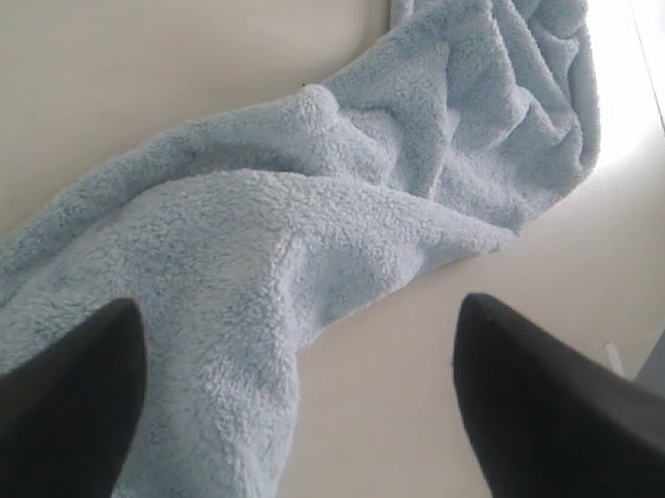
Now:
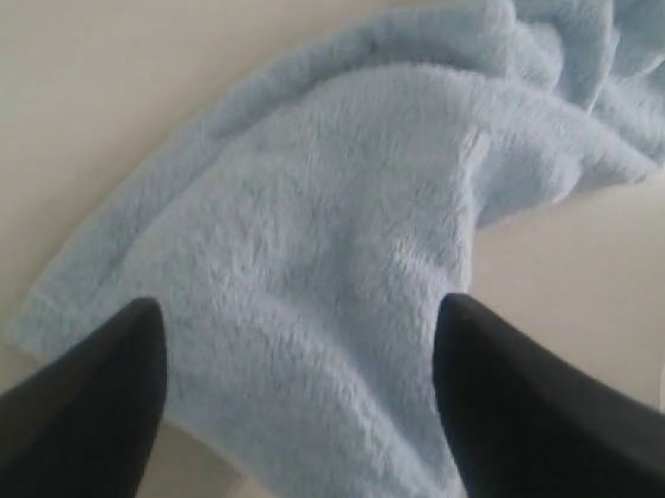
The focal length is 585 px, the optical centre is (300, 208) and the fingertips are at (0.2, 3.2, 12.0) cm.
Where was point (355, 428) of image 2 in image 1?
out of view
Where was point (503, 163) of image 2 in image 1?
[328, 261]
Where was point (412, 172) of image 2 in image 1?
[226, 287]
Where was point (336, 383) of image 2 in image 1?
out of view
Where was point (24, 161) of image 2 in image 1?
out of view
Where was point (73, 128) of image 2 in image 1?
out of view
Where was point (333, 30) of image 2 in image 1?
[147, 141]
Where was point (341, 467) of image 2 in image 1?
out of view
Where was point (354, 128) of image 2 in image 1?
[165, 245]
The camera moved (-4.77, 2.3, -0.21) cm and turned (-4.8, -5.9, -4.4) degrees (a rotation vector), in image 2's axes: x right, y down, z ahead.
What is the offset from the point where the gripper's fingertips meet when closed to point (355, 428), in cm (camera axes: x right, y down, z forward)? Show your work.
In image 1: out of view, so can't triangulate
Estimated depth ≈ 18.4 cm
Right of the camera = (x − centre x) × depth ÷ focal length = (355 − 300) × 18.4 ÷ 585 = 1.7 cm
Down from the camera = (y − centre y) × depth ÷ focal length = (428 − 208) × 18.4 ÷ 585 = 6.9 cm
Offset = (right, down, depth) − fingertips = (1.7, 6.9, 18.4) − (0.2, 3.2, 12.0) = (1.5, 3.7, 6.4) cm
Between the fingers? no
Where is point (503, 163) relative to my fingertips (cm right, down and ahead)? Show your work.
In image 1: (328, 261)
Lens distortion: small
Without the rotation = (328, 261) rotated by (4.8, 5.9, 4.4) degrees = (386, 216)
Parallax in x = 386 − 503 = -117 px
Pixels from centre = 386 − 300 = 86 px
Depth = (focal length × move right − pixels from centre × move ahead) ÷ parallax = (585 × (-4.77) − 86 × (-0.21)) ÷ (-117) = (-2790.45 − (-18.06)) ÷ (-117) = -2772.39 ÷ (-117) = 23.7 cm
Right of the camera = (x − centre x) × depth ÷ focal length = (503 − 300) × 23.7 ÷ 585 = 8.2 cm
Down from the camera = (y − centre y) × depth ÷ focal length = (163 − 208) × 23.7 ÷ 585 = -1.8 cm
Offset = (right, down, depth) − fingertips = (8.2, -1.8, 23.7) − (0.2, 3.2, 12.0) = (8.0, -5.0, 11.7) cm
Between the fingers? no
